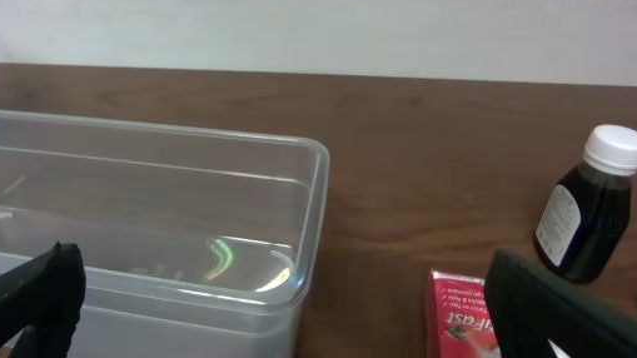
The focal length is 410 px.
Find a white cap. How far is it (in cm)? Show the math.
Pixel: (617, 145)
Edges: (607, 172), (625, 127)
Apparent size = sqrt((625 - 607)**2 + (172 - 127)**2) = 48 px
Physical size ~ 3.1 cm
Depth = focal length * physical size / apparent size = 410 * 3.1 / 48 = 26.5 cm
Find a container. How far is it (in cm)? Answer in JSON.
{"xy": [185, 205], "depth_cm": 32.7}
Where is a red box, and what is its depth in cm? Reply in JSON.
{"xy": [461, 338], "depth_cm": 22.1}
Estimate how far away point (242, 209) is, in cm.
31.6
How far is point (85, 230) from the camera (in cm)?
33.9
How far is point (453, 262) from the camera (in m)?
0.309
